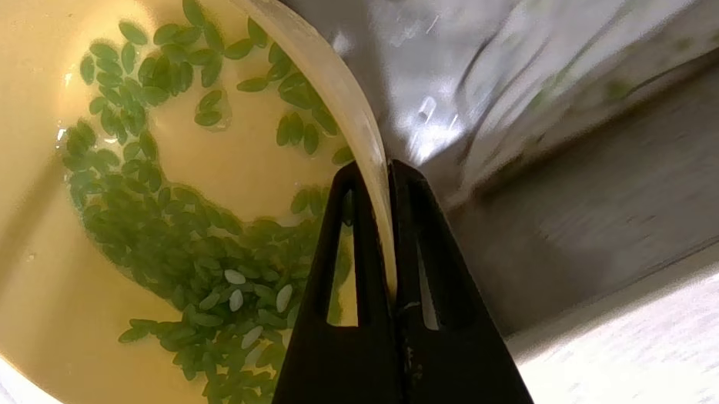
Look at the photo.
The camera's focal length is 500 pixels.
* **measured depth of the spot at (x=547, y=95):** 38 centimeters.
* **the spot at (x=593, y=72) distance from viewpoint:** 37 centimeters.
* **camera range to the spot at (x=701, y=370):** 24 centimeters.
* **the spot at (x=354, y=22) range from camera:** 39 centimeters.
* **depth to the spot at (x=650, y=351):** 24 centimeters.
